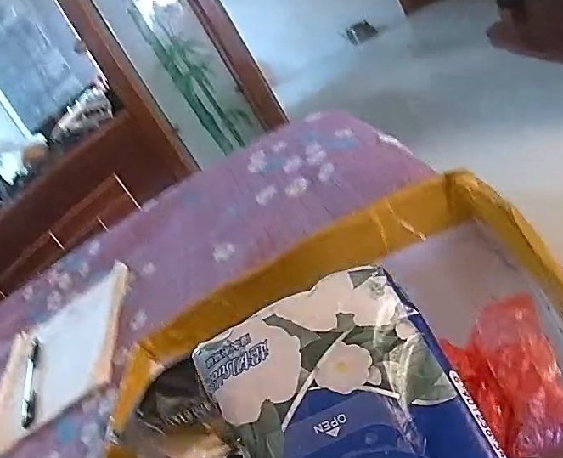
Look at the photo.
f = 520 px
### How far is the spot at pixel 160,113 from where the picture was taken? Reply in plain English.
Looks like 1230 mm.

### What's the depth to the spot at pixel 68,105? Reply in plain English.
The spot at pixel 68,105 sits about 1206 mm away.

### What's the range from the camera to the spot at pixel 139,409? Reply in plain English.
Approximately 210 mm.

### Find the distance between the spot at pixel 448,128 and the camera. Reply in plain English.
About 2174 mm.

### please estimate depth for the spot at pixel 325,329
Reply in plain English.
The depth is 114 mm.

